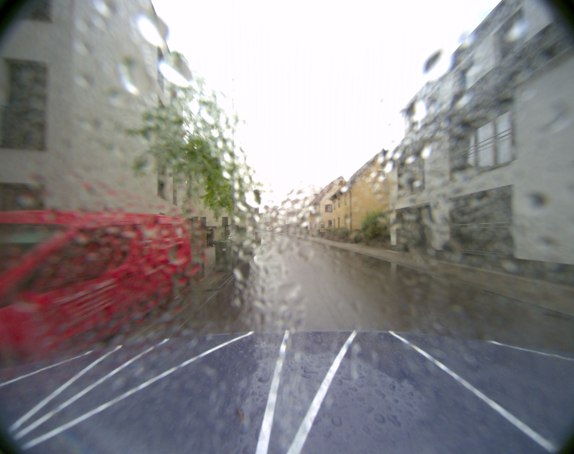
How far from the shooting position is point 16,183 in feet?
16.6

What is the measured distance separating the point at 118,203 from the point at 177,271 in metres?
6.07

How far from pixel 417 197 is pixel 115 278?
12044 millimetres

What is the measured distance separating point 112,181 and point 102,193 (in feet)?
2.72

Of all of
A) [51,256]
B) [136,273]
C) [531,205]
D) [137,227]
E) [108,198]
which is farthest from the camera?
[108,198]

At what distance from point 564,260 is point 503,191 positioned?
2.35 meters

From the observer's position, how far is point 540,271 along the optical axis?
537cm

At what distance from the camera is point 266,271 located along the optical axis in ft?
26.0

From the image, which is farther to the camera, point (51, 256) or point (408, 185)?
point (408, 185)

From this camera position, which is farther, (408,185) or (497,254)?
(408,185)

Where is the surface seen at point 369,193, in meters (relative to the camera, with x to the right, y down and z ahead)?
(8.67, -3.83, 21.62)

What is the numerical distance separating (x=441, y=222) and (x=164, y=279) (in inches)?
409

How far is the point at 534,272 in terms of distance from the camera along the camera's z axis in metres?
5.52

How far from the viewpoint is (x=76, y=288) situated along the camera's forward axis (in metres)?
1.98

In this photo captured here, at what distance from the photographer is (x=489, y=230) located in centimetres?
693

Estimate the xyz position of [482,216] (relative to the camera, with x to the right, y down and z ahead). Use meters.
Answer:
(6.92, -0.47, 7.18)

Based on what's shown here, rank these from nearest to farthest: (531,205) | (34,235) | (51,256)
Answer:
(51,256) < (34,235) < (531,205)

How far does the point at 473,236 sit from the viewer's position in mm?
7405

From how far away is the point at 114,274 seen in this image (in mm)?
2555

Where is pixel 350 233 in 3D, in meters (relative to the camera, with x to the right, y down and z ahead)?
(6.56, 0.40, 21.39)

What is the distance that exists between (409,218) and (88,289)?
535 inches

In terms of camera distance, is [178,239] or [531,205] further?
[531,205]

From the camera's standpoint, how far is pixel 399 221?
12.2 meters
